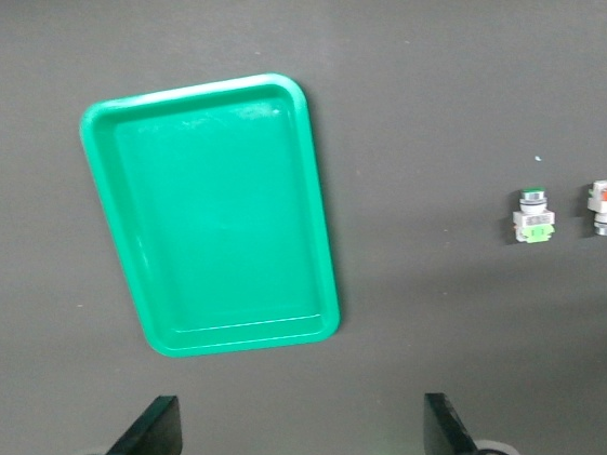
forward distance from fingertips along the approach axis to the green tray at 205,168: 364mm
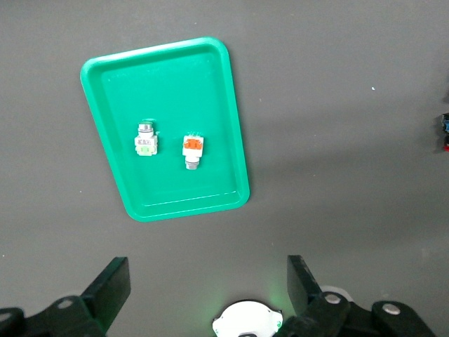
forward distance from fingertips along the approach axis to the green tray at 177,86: 361mm
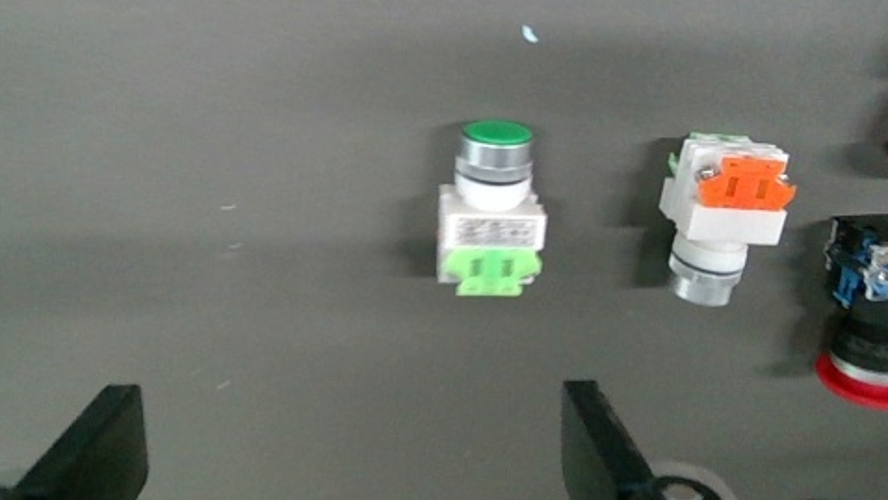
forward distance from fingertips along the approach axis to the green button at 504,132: 107mm
